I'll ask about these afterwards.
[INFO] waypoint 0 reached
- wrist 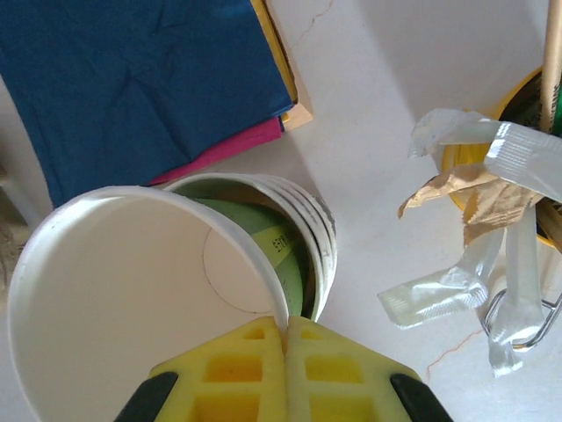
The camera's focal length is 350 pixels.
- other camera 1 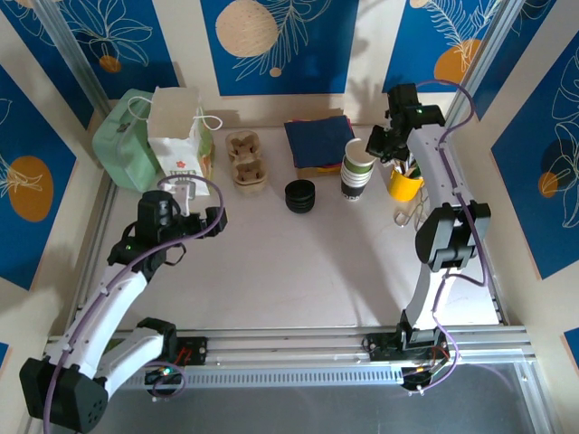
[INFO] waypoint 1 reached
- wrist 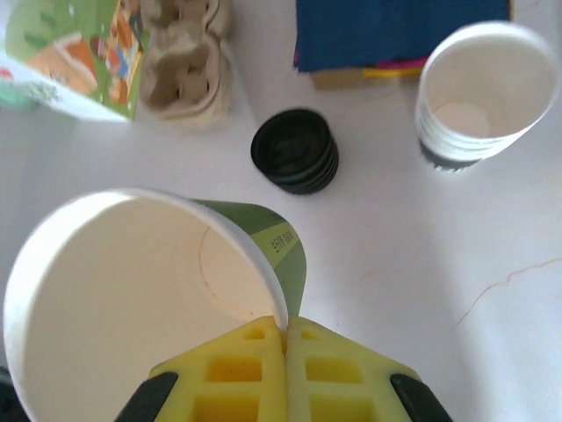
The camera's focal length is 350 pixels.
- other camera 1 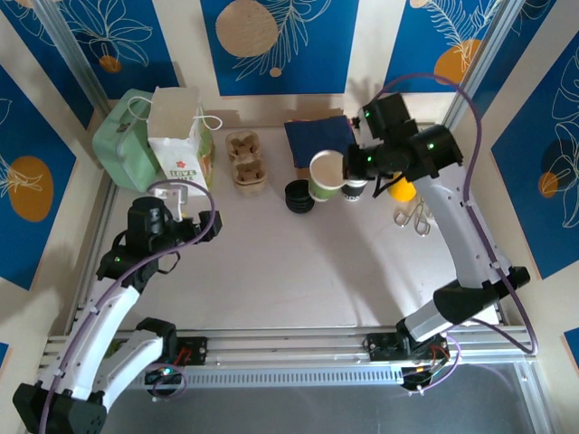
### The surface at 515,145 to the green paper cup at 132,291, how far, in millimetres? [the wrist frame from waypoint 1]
About 408 millimeters.

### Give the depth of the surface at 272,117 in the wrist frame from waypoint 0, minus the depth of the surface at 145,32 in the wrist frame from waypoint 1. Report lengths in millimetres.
-311 millimeters.

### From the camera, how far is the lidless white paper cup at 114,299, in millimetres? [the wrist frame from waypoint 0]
About 134 millimeters.

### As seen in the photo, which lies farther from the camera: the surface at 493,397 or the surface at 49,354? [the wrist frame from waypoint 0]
The surface at 493,397.

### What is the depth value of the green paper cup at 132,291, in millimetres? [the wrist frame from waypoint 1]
About 141 millimeters.

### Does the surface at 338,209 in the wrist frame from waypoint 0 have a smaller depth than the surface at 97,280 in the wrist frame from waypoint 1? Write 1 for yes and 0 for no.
0

